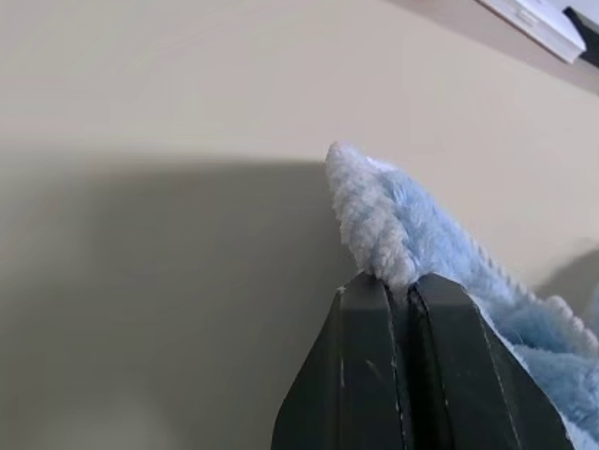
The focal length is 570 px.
Give the 3D distance separating the surface at column 481, row 407 and the surface at column 557, row 430. In cm, please. Tell me briefly. Answer: 0.9 cm
Depth estimate for the surface at column 530, row 420, please. In cm, please. Tell me briefly. Answer: Around 6.2 cm.
Work out whether the surface at column 481, row 407 or the surface at column 374, row 225 is the more distant one. Answer in a sentence. Answer: That's the surface at column 374, row 225.
If you measured from the camera, would the surface at column 557, row 430 or the surface at column 575, row 25 be closer? Answer in a sentence. Answer: That's the surface at column 557, row 430.
Judging from the image, how far is the surface at column 374, row 225 from the surface at column 457, row 426 (cm)? Tell me briefly. Answer: approx 4.8 cm
How far into the scene is the surface at column 452, row 319, counting from the camera (cm)? Tell me briefly. Answer: About 7.4 cm.
What distance separates the surface at column 575, row 25 from the surface at column 530, row 420 (cm)? Answer in a sentence. Answer: I get 79.1 cm.
